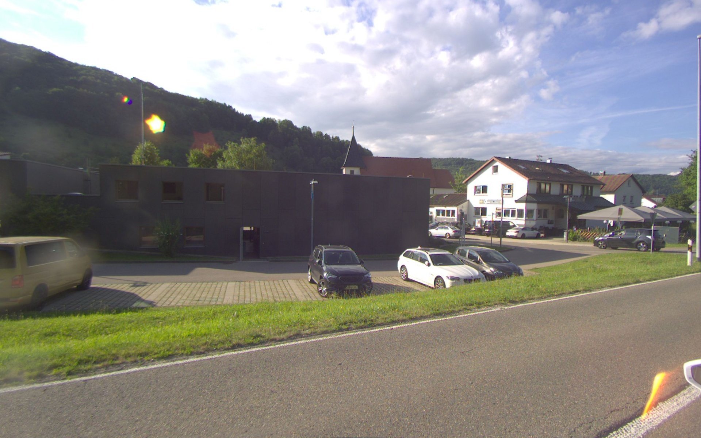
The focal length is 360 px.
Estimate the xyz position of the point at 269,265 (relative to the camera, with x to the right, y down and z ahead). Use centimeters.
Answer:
(-444, 222, 1910)

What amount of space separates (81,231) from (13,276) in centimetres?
1417

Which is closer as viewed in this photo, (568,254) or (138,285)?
(138,285)

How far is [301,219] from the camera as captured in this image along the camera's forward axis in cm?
2524

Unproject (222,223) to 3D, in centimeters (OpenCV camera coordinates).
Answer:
(-863, 13, 2373)

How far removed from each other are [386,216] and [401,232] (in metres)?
1.73

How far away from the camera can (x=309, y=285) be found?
46.7ft

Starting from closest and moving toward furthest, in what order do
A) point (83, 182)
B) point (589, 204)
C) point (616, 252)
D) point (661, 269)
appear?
point (661, 269) → point (616, 252) → point (83, 182) → point (589, 204)

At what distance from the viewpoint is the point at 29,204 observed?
19570 millimetres

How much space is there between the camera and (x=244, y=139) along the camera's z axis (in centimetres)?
6323

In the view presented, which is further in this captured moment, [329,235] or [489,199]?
[489,199]

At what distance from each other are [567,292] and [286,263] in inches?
582

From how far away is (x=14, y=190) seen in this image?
67.0ft

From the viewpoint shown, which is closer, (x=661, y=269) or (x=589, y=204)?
(x=661, y=269)

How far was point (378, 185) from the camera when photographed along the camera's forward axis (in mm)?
26811

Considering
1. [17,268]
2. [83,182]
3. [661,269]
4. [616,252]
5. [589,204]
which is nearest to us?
[17,268]

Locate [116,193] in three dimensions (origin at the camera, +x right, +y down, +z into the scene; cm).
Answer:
(-1561, -176, 2368)

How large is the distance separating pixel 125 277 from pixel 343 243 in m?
14.4

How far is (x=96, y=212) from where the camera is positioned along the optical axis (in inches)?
852

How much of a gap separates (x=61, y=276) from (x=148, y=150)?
42.4 m

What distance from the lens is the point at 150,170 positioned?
22.3 meters

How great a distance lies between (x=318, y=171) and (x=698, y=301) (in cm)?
2112

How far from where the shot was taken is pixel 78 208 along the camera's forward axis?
19.7 meters
